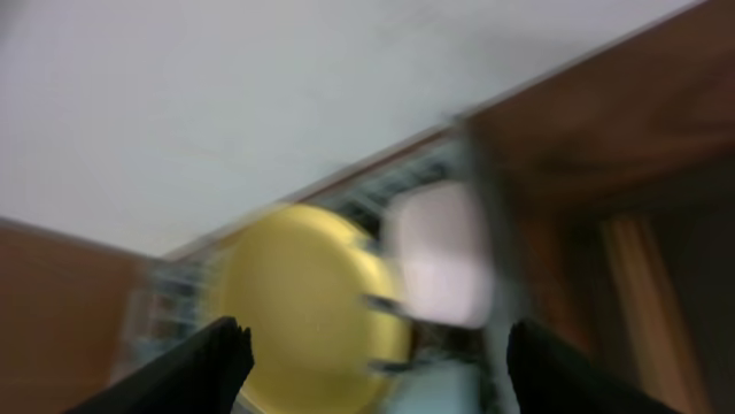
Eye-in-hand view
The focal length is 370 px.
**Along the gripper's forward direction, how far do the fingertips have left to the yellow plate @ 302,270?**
The approach-axis offset between the TCP and the yellow plate @ 302,270 is 209mm.

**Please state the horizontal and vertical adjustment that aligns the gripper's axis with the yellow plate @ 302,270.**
The alignment correction needed for the yellow plate @ 302,270 in the gripper's own frame is 61mm left and 129mm down.

